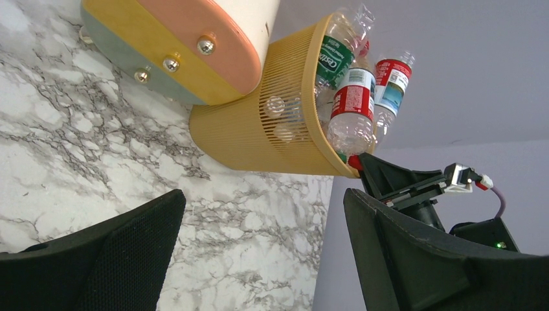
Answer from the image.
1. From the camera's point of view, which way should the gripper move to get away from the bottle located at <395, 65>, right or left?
Left
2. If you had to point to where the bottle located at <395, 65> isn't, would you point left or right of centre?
Left
